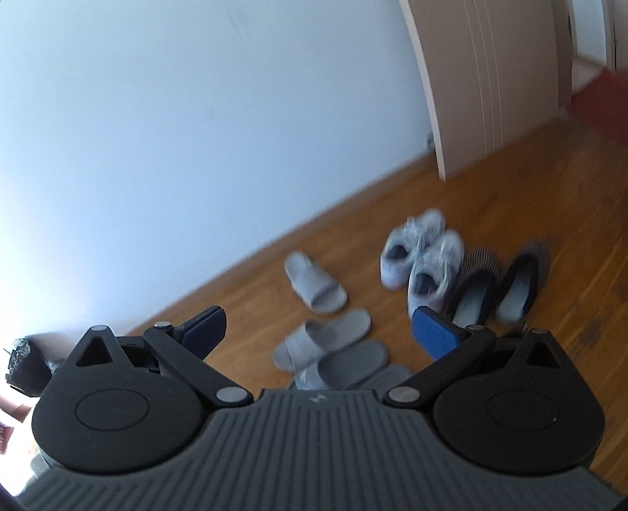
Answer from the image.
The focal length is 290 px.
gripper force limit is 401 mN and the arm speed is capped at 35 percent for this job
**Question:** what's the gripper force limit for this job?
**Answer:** the gripper force limit is 401 mN.

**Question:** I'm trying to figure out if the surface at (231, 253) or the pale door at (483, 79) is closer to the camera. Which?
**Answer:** The pale door at (483, 79).

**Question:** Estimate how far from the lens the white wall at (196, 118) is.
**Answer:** About 61 centimeters.

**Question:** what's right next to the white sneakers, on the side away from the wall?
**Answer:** a pair of dark shoes with light insoles is next to them.

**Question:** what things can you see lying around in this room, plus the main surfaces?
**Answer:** slippers, sneakers, dark shoes, wooden floor, wall, door

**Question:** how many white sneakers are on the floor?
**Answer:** there are two white sneakers.

